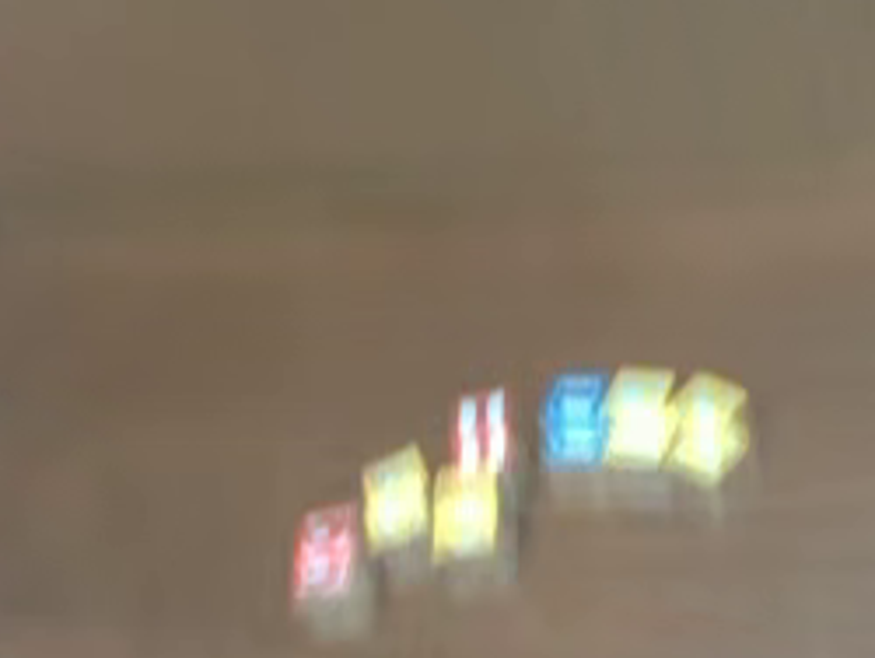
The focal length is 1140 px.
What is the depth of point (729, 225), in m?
0.654
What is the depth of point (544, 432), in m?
0.571
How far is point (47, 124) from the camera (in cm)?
90.4
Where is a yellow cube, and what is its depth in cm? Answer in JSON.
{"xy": [638, 411], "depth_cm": 52.3}
